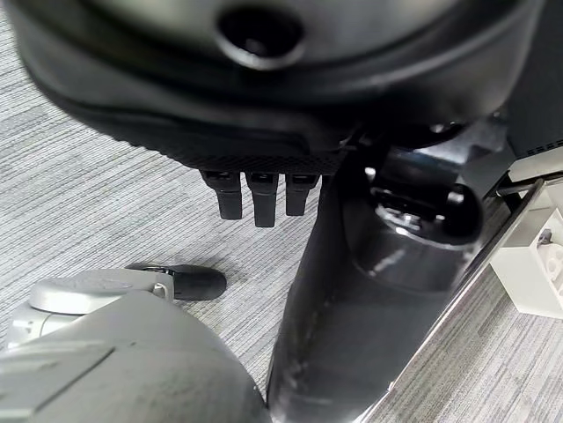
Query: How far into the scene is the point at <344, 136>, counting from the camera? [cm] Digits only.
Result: 5.8
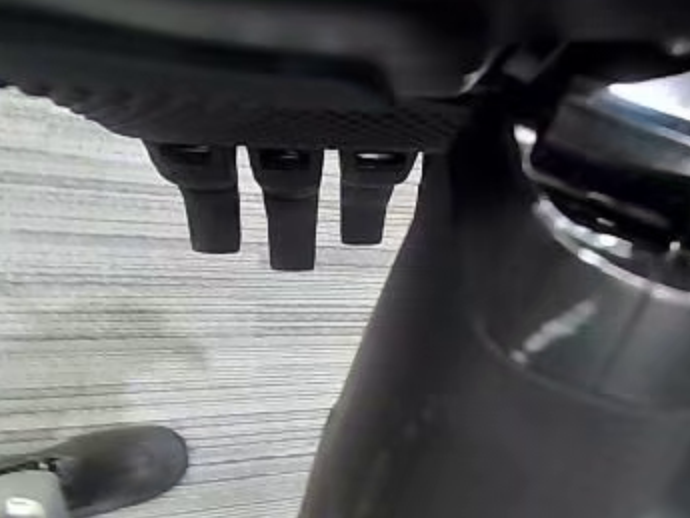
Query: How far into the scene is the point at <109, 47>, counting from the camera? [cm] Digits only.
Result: 6.1
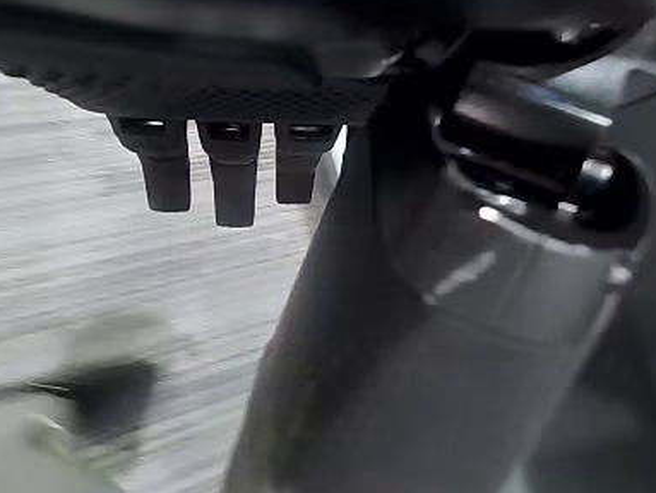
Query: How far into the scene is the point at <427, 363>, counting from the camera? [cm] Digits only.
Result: 7.0
